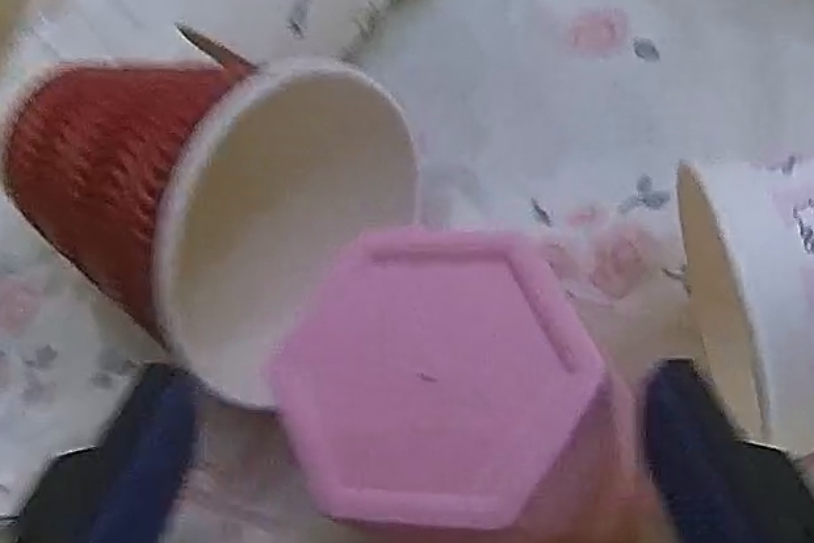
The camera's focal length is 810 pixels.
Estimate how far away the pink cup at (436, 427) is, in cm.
12.0
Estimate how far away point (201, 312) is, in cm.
18.1
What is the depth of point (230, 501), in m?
0.211
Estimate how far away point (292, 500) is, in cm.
20.7
